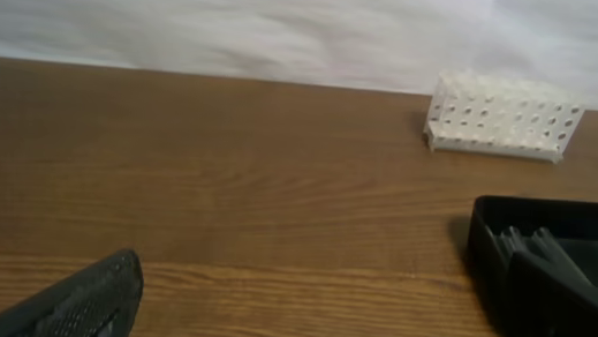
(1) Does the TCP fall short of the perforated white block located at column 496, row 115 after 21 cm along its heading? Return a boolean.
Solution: True
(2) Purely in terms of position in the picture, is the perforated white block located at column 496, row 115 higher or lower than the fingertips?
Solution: Higher.
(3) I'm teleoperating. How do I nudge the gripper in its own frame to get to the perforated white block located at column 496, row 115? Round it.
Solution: Right 21 cm, down 11 cm and forward 36 cm.
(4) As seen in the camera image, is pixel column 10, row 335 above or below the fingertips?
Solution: Below.
